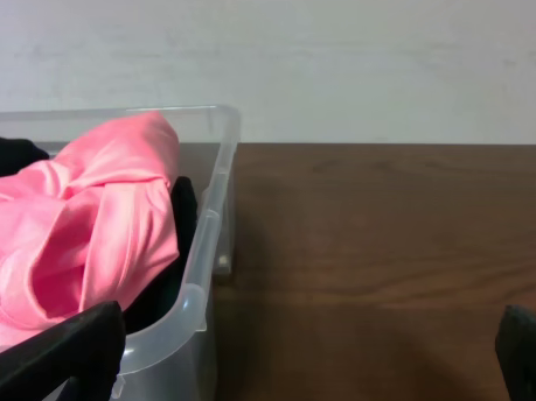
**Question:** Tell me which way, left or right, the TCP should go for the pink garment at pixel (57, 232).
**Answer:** Left.

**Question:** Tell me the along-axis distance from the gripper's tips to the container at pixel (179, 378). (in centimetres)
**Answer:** Around 5.6 cm.

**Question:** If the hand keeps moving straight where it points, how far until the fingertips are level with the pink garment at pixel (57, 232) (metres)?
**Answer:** Around 0.062 m.

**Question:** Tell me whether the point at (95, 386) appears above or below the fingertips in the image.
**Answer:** Below.

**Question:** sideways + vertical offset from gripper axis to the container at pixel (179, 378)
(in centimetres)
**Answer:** Left: 6.3 cm; down: 8.4 cm.

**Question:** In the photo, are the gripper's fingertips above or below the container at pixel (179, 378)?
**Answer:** Above.

